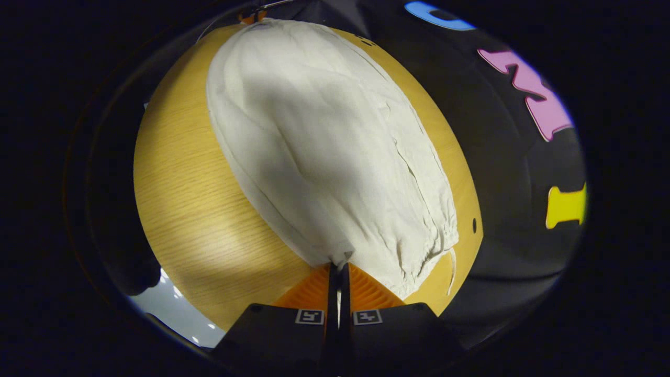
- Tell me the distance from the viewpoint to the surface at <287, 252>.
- 11.6 centimeters
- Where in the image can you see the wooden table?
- <194, 209>
